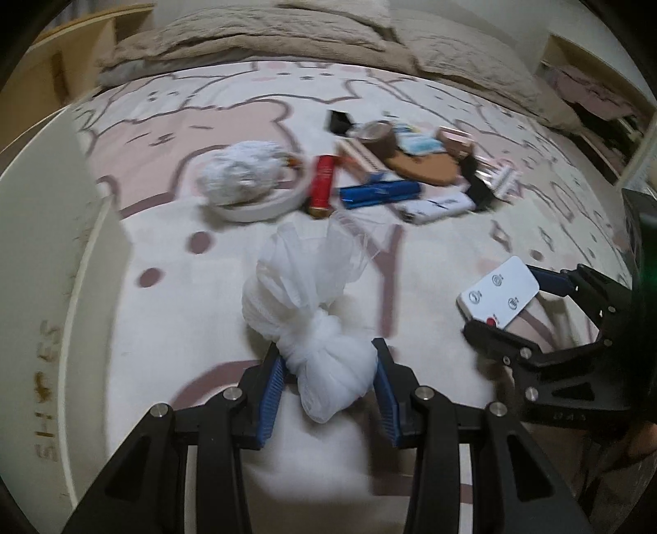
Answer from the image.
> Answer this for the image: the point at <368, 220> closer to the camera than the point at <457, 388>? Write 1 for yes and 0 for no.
0
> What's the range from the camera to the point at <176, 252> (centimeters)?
Approx. 15.3 cm.
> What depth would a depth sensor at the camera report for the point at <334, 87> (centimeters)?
Approx. 34.4 cm.
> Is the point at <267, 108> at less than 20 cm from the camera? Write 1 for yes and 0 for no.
0
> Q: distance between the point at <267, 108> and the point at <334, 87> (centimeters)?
Approx. 14.9 cm.
